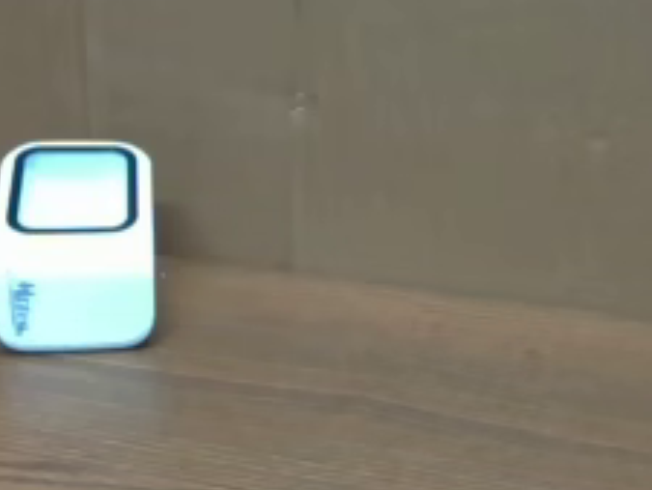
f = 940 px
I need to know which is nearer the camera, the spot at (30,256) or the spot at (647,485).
The spot at (647,485).
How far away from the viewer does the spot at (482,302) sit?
24.6 inches.
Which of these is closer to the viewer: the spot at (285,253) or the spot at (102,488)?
The spot at (102,488).
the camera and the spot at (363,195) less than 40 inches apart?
Yep.
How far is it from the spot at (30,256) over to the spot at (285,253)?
7.5 inches.
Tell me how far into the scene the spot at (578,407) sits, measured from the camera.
19.7 inches.
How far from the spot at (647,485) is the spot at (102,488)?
10.0 inches.
